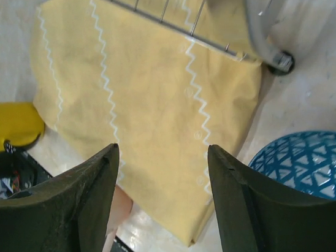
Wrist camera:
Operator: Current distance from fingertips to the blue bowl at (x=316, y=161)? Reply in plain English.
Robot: The distance separating the blue bowl at (x=316, y=161) from the fingertips is 14.4 cm.
